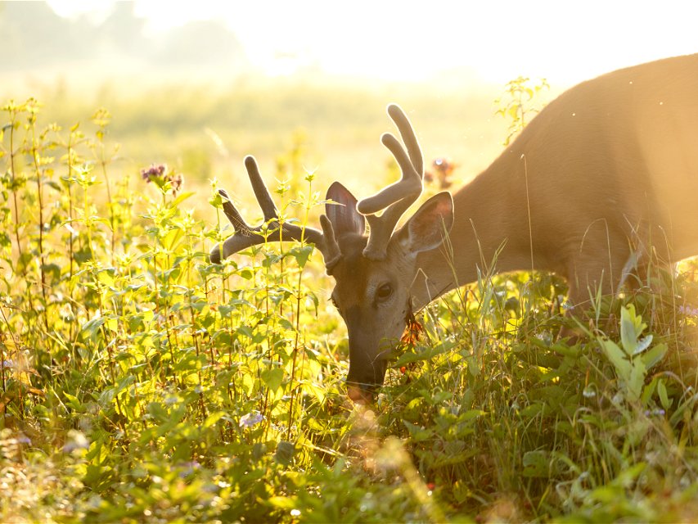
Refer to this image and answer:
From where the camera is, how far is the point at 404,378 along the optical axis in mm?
8248

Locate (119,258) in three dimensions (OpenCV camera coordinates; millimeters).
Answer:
(-1009, -16, 7620)

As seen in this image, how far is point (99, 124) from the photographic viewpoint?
1015cm

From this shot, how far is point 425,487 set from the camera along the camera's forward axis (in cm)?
616

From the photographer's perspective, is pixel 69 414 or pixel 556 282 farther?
pixel 556 282

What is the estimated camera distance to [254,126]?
74.7 metres

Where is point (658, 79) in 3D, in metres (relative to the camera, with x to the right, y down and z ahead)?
(1.80, -1.06, 10.03)

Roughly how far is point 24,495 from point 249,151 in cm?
5131

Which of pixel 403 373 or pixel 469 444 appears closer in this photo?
pixel 469 444

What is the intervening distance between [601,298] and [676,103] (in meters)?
2.31

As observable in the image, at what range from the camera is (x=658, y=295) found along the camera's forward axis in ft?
25.9

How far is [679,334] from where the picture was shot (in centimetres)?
742

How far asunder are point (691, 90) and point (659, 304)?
91.2 inches

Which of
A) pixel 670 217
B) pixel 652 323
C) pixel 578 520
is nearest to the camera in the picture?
pixel 578 520

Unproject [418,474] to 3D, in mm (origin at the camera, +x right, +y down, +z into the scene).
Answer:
(274, 836, 6798)

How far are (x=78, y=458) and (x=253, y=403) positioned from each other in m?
0.82

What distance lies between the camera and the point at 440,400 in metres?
6.65

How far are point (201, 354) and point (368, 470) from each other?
0.84 meters

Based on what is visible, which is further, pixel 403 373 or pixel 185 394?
pixel 403 373

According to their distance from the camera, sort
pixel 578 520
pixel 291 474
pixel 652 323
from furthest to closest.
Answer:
1. pixel 652 323
2. pixel 291 474
3. pixel 578 520

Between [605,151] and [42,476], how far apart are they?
17.4ft

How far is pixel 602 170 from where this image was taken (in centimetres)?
986

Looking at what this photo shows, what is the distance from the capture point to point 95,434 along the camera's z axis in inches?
277
